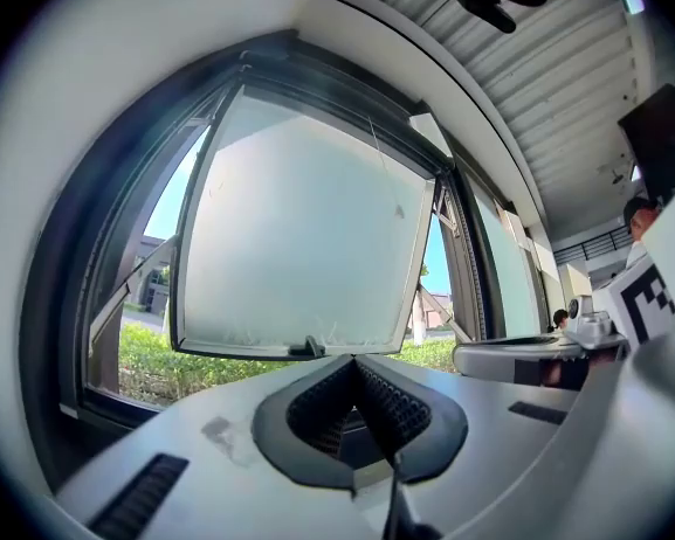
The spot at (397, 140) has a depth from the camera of 51.6cm.
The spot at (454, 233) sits 55.1cm from the camera.
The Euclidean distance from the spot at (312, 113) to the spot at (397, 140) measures 29.9cm.
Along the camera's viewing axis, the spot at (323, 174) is 50.9cm out.
